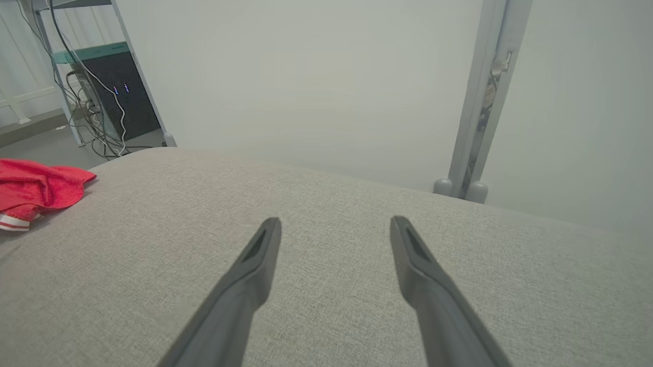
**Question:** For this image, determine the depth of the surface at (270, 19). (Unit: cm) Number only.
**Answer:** 63.0

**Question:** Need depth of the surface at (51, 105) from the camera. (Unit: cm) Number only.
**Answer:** 204.5

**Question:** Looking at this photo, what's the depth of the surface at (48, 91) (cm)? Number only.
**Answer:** 200.4

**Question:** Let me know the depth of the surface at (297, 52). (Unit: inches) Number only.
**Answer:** 25.2

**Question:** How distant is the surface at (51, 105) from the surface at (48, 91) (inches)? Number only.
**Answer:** 4.0

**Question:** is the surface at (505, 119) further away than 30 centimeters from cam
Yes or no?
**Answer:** yes

